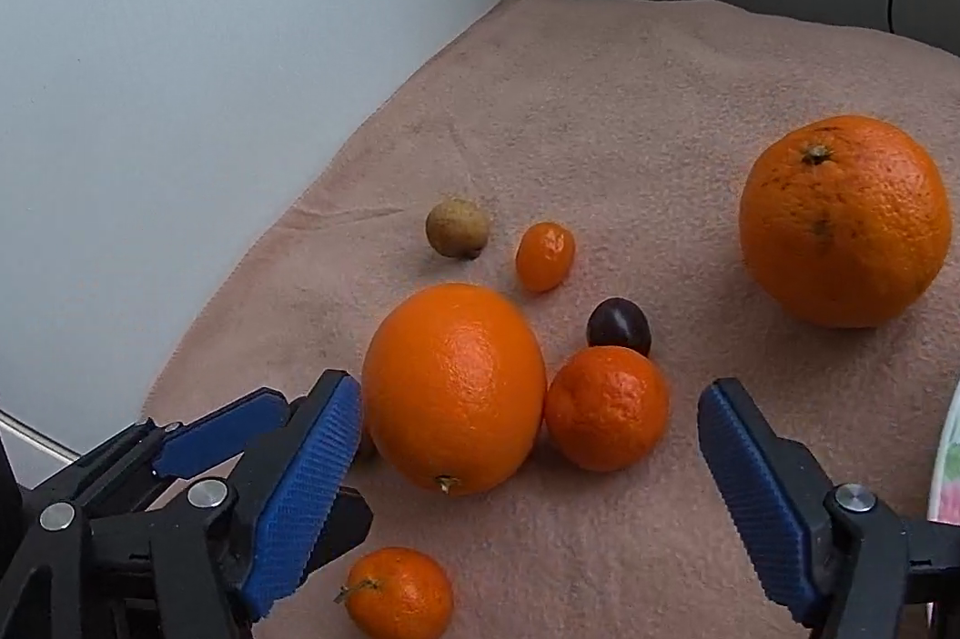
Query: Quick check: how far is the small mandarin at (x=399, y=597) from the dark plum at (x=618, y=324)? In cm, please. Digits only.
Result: 12.0
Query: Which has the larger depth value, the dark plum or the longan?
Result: longan
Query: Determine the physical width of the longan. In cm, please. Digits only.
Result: 3.1
